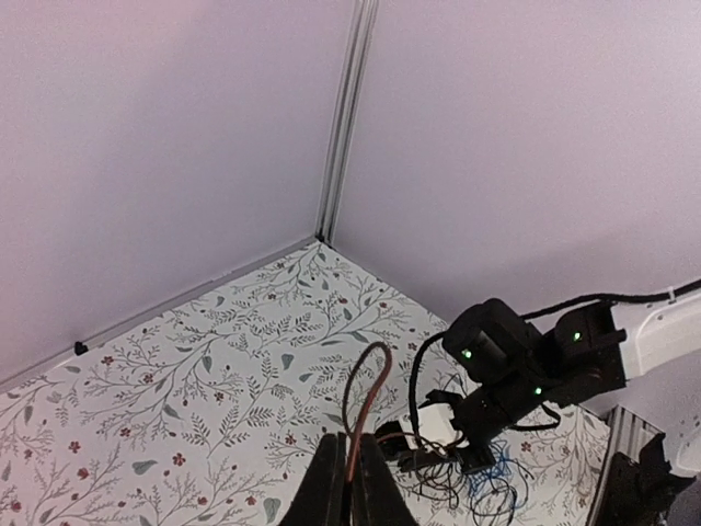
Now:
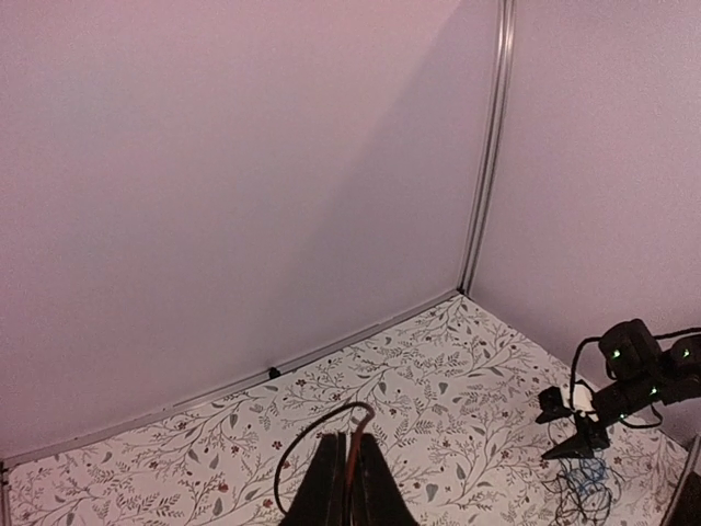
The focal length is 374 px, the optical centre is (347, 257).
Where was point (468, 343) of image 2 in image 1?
[323, 301]
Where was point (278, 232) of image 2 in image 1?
[52, 160]
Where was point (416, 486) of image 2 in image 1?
[250, 501]
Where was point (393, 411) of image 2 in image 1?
[219, 396]
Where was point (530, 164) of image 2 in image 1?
[403, 79]
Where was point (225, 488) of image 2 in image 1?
[17, 506]
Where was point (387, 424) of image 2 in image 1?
[210, 414]
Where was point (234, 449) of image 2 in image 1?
[28, 454]
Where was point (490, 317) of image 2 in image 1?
[353, 268]
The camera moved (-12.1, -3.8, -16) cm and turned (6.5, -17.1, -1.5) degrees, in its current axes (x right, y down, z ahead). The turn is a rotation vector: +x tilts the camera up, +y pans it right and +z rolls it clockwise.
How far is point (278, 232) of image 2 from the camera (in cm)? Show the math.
Same point in image 1: (52, 160)
Lens distortion: too large to triangulate
Depth ~ 60.0 cm
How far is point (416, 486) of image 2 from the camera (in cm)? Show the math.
Same point in image 1: (250, 501)
Lens distortion: too large to triangulate
Depth ~ 49.8 cm
